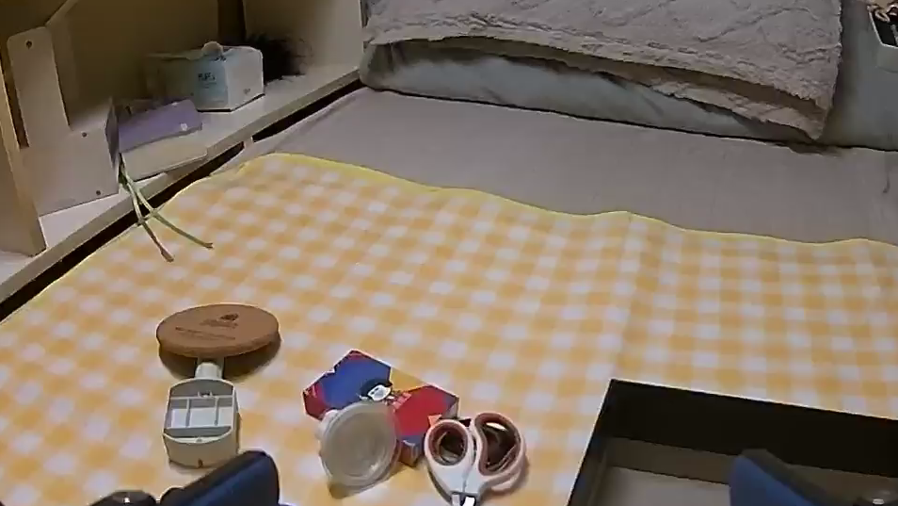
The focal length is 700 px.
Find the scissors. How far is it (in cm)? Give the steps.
Location: (476, 455)
Opposite edges: (437, 487), (523, 464)
Size in pixels = √((523 − 437)² + (487 − 464)²) = 89 px
Actual size ≈ 5.2 cm
Depth = focal length × actual size ÷ size in pixels = 700 × 5.2 ÷ 89 = 40.9 cm
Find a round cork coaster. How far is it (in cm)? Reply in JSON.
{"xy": [204, 333], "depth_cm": 47.4}
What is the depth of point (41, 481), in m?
0.35
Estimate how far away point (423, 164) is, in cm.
81.8
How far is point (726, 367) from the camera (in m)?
0.49
